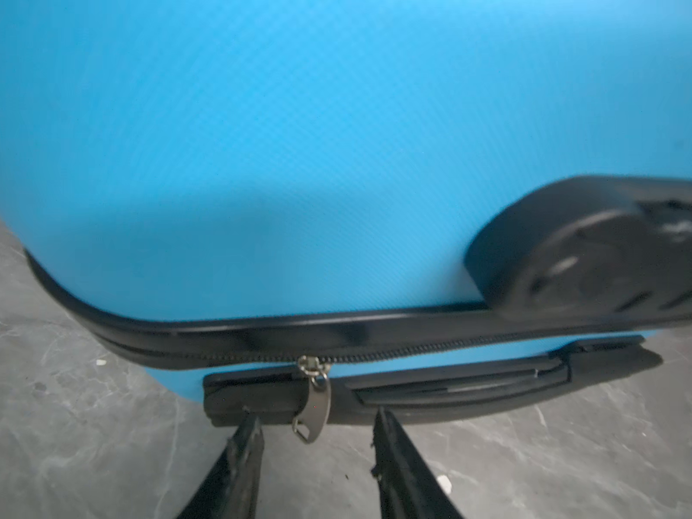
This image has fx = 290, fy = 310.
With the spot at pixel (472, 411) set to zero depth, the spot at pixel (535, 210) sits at -8.3 cm.
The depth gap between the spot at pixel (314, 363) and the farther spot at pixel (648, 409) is 13.1 cm.
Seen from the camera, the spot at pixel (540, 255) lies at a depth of 6.4 cm.
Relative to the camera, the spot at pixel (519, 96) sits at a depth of 5.3 cm.
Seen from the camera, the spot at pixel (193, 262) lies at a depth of 6.8 cm.
